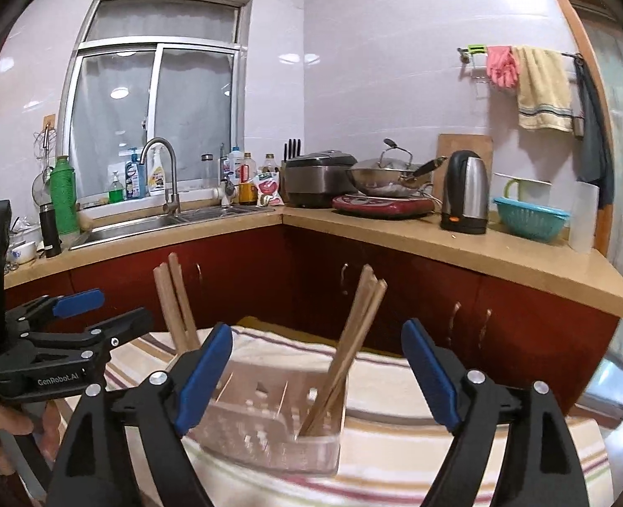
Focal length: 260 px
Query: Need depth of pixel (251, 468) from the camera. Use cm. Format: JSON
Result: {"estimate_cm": 22.9}
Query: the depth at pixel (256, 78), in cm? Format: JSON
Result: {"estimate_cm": 130.6}
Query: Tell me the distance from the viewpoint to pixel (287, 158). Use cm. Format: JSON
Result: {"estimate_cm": 126.3}
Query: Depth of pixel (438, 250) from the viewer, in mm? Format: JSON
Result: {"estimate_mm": 516}
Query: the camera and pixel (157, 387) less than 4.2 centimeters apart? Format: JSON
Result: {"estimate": false}
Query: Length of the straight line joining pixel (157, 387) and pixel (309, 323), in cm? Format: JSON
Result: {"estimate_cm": 93.3}
